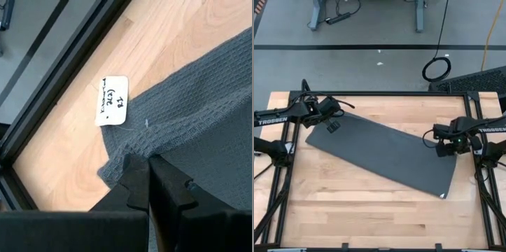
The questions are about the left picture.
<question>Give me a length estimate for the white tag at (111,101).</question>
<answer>5.1 cm.</answer>
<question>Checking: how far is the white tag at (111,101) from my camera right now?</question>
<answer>22.5 cm.</answer>
